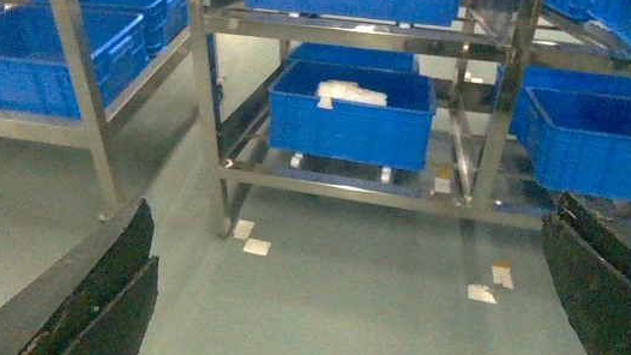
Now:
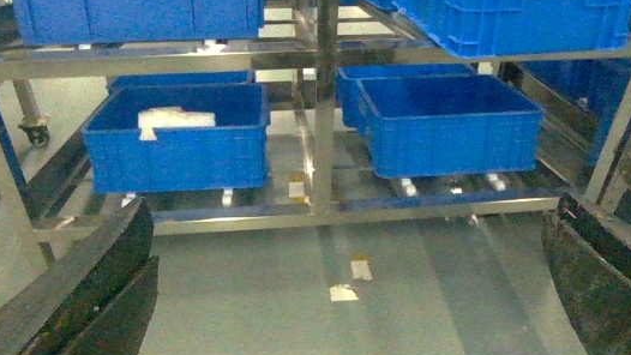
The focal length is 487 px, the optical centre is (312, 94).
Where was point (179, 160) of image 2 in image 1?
[348, 131]
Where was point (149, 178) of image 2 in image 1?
[317, 142]
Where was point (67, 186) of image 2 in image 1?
[243, 138]
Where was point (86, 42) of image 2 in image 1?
[296, 11]
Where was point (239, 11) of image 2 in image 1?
[436, 1]
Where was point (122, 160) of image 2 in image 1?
[299, 122]
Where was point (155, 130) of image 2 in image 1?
[332, 100]
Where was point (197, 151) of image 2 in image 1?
[366, 127]
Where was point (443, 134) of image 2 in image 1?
[620, 156]
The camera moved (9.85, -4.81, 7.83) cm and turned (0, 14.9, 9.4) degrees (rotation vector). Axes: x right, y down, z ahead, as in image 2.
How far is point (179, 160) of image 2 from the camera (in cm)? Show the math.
In image 1: (348, 131)
Lens distortion: small
Without the rotation = (348, 131) rotated by (0, -14.9, -9.4) degrees = (227, 136)
Shift in x = 227 - 179 = 48 px
Pixels from centre = 227 - 312 = -85 px
Depth = (focal length * move right - pixels from centre * move ahead) / shift = (487 * 9.85 - (-85) * 7.83) / 48 = (4796.95 - (-665.55)) / 48 = 5462.5 / 48 = 113.8 cm
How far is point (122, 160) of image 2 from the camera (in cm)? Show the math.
In image 1: (299, 122)
Lens distortion: small
Without the rotation = (299, 122) rotated by (0, -14.9, -9.4) degrees = (174, 136)
Shift in x = 174 - 122 = 52 px
Pixels from centre = 174 - 312 = -138 px
Depth = (focal length * move right - pixels from centre * move ahead) / shift = (487 * 9.85 - (-138) * 7.83) / 52 = (4796.95 - (-1080.54)) / 52 = 5877.49 / 52 = 113.0 cm
